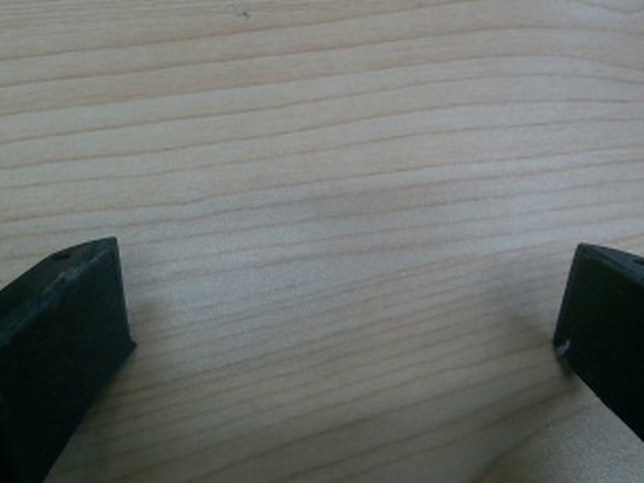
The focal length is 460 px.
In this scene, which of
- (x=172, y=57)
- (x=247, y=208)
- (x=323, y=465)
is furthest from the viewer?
(x=172, y=57)

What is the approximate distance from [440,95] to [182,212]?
0.256 ft

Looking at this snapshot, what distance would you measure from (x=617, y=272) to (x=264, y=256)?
0.225ft

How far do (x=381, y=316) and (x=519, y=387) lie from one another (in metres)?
0.032

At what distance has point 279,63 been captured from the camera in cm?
13.2

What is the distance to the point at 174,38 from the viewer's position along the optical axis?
135mm

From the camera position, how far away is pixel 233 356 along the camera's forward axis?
0.096 metres

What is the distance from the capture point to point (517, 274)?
0.107 meters

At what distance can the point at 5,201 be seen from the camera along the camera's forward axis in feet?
0.356

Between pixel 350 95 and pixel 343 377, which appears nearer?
pixel 343 377

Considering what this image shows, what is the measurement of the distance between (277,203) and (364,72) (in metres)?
0.050

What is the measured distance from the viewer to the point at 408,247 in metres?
0.109

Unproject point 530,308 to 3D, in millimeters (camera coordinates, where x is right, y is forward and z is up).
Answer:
(47, 104, -15)

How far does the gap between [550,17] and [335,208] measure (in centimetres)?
9.8

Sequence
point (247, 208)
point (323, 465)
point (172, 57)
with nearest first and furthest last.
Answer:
point (323, 465) < point (247, 208) < point (172, 57)

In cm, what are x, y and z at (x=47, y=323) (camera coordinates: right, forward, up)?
(-3.9, 6.2, -1.2)

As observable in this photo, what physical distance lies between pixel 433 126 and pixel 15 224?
0.110 meters

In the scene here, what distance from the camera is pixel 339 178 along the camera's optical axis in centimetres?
11.6

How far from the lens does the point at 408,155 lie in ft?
0.395

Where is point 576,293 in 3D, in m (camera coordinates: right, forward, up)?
(0.046, 0.084, -0.009)

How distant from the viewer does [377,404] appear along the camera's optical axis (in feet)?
0.306

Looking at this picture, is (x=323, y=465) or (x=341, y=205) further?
(x=341, y=205)
